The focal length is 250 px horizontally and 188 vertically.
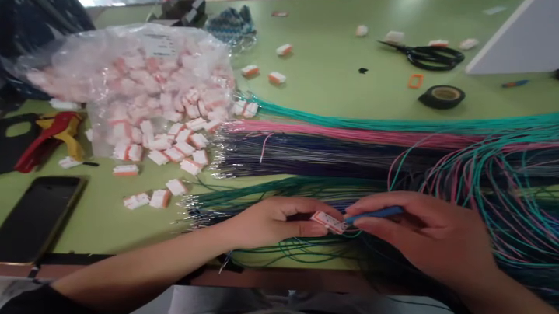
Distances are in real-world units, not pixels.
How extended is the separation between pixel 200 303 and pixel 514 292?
0.422 metres

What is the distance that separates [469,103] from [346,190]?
310 mm

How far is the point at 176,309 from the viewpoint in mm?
360

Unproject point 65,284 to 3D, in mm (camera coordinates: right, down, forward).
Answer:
(-198, 151, 181)

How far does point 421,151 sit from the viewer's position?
0.361 metres

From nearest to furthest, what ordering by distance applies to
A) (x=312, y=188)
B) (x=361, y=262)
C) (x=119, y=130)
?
(x=361, y=262)
(x=312, y=188)
(x=119, y=130)

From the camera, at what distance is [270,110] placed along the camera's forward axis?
44.5cm

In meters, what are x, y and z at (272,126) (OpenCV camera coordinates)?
(-0.013, -0.059, 0.415)

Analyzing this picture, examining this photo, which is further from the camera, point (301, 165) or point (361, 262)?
point (301, 165)

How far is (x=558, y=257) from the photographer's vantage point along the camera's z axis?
267 millimetres

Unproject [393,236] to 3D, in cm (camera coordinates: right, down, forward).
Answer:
(8.5, 7.8, 17.8)

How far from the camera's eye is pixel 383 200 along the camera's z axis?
0.594ft

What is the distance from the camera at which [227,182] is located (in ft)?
1.124

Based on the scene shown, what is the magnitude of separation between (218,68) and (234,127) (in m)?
0.186

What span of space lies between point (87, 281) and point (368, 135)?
0.426 metres

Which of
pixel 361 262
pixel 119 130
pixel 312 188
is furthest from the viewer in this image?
pixel 119 130

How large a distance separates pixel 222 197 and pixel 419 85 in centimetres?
43.6

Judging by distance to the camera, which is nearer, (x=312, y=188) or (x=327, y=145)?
(x=312, y=188)

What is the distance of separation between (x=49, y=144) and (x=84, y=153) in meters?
0.069

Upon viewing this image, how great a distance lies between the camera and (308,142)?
393mm

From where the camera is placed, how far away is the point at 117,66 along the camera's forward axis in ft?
1.448

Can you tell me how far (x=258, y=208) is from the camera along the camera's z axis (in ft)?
0.746

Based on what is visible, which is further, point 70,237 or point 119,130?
point 119,130
